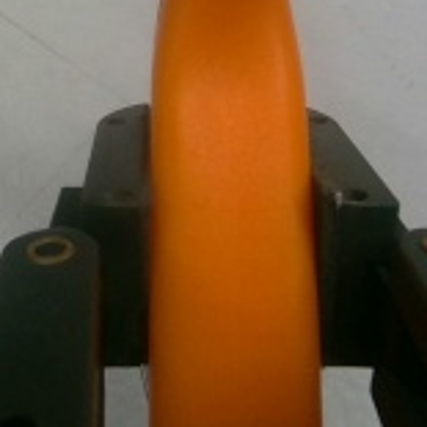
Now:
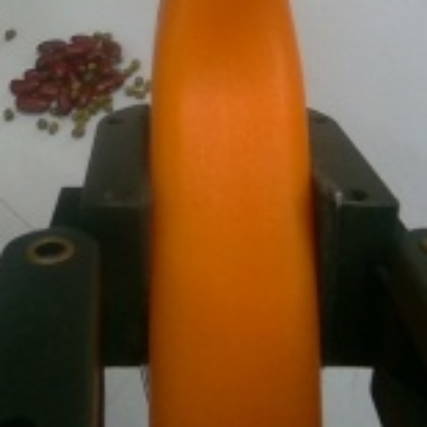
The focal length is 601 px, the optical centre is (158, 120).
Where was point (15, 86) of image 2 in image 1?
out of view
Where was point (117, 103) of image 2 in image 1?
out of view
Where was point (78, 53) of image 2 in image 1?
out of view
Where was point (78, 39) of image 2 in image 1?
out of view
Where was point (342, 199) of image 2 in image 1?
on the gripper
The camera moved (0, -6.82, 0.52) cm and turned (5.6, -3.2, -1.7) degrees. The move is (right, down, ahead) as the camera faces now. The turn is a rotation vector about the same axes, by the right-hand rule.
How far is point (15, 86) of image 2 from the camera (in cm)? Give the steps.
In image 1: out of view, so can't triangulate
Depth ≈ 28.3 cm
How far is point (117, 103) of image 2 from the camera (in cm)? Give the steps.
In image 1: out of view, so can't triangulate
Depth ≈ 27.8 cm
